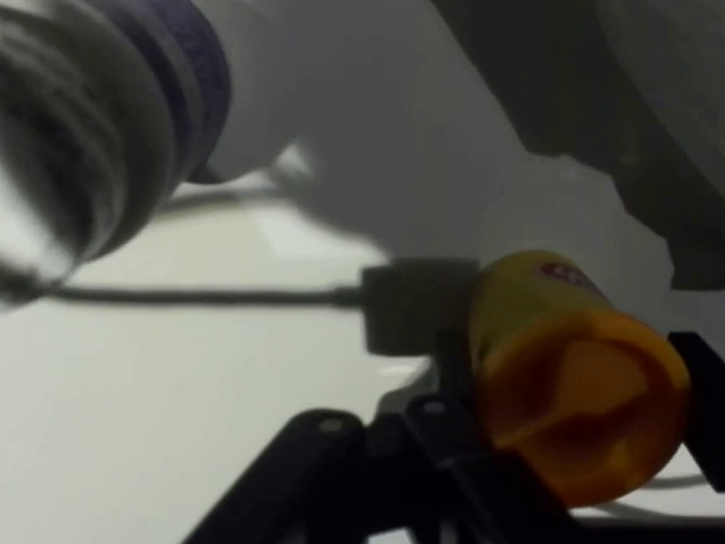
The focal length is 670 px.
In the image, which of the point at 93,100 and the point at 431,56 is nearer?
the point at 93,100

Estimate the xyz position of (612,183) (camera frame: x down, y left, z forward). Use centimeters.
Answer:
(-2.5, -6.9, 17.8)

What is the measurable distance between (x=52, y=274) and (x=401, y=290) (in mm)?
111

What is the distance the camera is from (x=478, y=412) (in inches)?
5.37

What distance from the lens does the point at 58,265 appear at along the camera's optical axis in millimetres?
93

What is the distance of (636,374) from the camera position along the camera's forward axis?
134 millimetres

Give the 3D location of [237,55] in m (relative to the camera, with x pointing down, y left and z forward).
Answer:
(-0.051, 0.029, 0.164)

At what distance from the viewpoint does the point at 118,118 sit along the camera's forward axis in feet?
0.314

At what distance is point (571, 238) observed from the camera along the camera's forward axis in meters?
0.185

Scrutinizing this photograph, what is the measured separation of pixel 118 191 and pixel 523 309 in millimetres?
86

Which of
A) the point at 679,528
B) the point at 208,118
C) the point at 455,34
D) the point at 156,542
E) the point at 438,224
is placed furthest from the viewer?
the point at 156,542

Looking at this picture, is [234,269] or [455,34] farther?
[234,269]

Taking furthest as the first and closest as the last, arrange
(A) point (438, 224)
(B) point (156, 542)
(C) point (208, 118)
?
(B) point (156, 542), (A) point (438, 224), (C) point (208, 118)

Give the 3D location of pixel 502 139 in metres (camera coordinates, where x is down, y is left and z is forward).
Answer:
(-0.035, -0.037, 0.172)

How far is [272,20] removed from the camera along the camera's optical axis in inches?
6.31

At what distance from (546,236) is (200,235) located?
0.310ft

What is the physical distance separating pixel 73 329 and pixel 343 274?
0.076 meters

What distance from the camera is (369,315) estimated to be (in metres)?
0.196

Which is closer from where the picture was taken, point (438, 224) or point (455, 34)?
point (455, 34)

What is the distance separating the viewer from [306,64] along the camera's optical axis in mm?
165

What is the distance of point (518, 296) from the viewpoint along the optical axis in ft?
0.505

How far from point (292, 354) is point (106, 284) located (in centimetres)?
5.3

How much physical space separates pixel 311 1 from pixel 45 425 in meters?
0.146
